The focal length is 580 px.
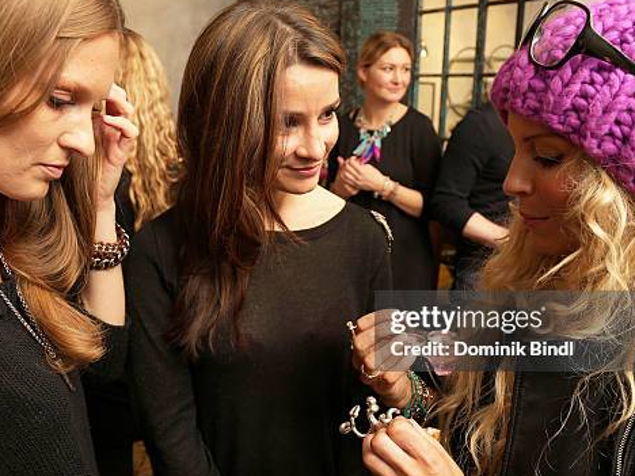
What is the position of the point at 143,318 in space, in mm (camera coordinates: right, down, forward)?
(-328, 150, 1088)

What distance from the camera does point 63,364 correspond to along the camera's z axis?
0.92m

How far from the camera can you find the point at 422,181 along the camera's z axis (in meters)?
2.46

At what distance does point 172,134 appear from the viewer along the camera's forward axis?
2002 mm

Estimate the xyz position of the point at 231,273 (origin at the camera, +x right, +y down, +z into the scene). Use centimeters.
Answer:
(-16, 7, 110)

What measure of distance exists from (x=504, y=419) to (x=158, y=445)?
63 cm

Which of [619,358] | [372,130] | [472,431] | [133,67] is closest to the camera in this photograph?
[619,358]

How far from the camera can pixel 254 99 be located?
1000mm

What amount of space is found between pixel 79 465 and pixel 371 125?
6.36 ft

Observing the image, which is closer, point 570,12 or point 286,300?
point 570,12

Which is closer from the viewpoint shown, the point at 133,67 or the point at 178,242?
the point at 178,242

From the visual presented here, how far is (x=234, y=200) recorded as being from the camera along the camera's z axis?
3.46 ft

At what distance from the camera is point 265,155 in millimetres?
1045

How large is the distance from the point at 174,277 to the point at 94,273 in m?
0.15

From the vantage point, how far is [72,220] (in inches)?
40.5

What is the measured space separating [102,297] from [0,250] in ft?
0.66

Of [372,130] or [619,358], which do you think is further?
[372,130]

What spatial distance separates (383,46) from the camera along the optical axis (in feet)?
8.24

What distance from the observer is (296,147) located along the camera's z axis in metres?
1.07

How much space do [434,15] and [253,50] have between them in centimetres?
272

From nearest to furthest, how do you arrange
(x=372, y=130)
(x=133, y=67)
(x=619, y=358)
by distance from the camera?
(x=619, y=358) < (x=133, y=67) < (x=372, y=130)

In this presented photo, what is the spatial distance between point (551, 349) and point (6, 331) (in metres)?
0.80

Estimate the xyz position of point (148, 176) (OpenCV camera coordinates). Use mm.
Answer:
(-554, -200, 1898)
